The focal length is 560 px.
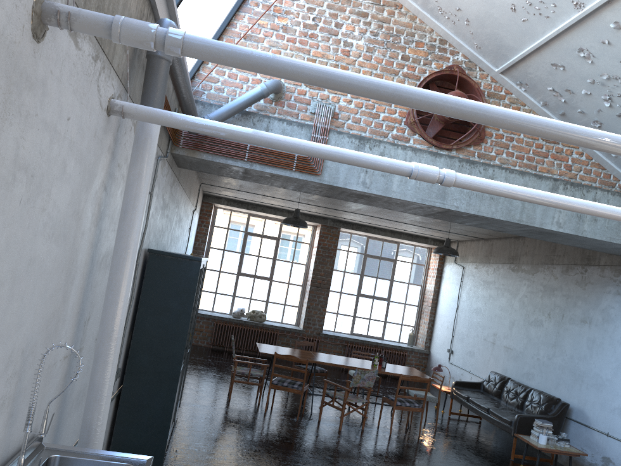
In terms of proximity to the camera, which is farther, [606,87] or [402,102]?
[606,87]

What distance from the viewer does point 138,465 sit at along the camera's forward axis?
9.91 ft

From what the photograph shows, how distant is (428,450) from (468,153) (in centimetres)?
457

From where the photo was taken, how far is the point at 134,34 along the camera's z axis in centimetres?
209

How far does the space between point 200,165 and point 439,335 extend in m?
9.98

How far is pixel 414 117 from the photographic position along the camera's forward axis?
7010 mm

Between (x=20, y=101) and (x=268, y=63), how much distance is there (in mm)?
918

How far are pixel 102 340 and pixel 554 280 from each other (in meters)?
8.96

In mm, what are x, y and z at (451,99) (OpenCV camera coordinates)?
(569, -537, 2269)

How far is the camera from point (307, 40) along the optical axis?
6.90m

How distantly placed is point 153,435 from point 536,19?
588 cm

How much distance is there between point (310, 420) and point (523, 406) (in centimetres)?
384

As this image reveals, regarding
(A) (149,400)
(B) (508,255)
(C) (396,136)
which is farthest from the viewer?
(B) (508,255)

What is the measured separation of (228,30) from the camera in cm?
675

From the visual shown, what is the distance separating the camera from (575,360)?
931 cm

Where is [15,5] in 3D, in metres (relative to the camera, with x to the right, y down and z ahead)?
(-0.98, -0.75, 1.86)

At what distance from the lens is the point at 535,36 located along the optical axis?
612 cm

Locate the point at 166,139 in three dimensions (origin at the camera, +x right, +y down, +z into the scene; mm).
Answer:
(-1527, -993, 5958)

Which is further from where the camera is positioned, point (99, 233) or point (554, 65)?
point (554, 65)

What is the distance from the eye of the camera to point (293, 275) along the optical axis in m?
15.8

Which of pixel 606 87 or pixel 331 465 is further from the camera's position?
pixel 331 465

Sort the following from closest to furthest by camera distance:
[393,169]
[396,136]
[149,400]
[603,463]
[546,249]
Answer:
[393,169] < [149,400] < [396,136] < [603,463] < [546,249]

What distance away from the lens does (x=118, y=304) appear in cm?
349
